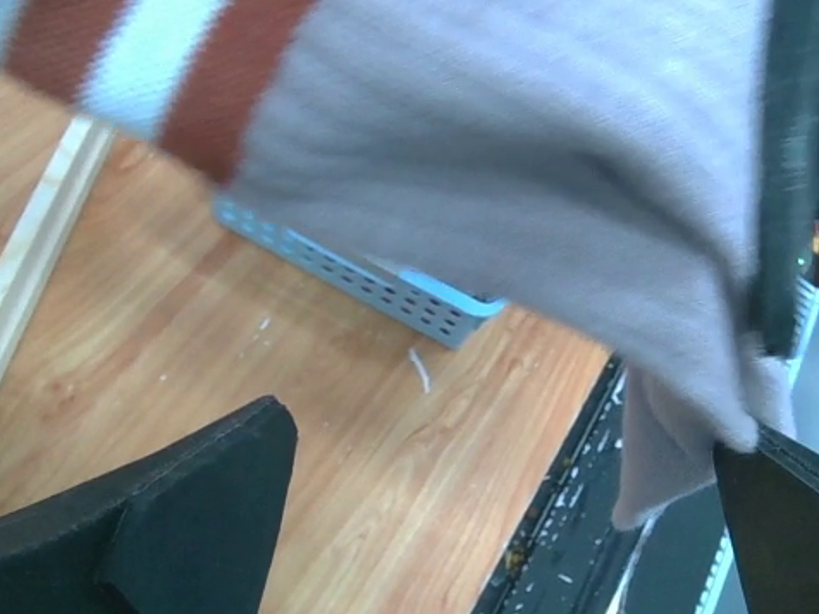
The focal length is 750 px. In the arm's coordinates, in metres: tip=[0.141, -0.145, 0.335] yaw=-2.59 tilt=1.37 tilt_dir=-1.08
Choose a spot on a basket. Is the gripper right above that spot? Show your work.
Basket: pixel (427, 303)
Spot straight below the gripper: (500, 419)
Offset right in the picture ≈ 0.028 m (as if seen from straight overhead; perspective puts the point's pixel left of the landing spot)
Offset up in the picture ≈ 0.186 m
Picture right, in the arm's axes = (cos(yaw), sin(yaw)) = (cos(-2.59), sin(-2.59)) = (-0.852, -0.524)
Picture up, in the arm's axes = (-sin(yaw), cos(yaw)) = (0.524, -0.852)
Move = offset right × picture right + offset up × picture up = 0.028 × (-0.852, -0.524) + 0.186 × (0.524, -0.852) = (0.074, -0.173) m
New position = tip + move = (0.141, -0.145) + (0.074, -0.173) = (0.215, -0.318) m
Length of the move = √(0.074² + (-0.173)²) = 0.188 m
Lined up (within 0.02 m)? 0.188 ≥ 0.02, so no
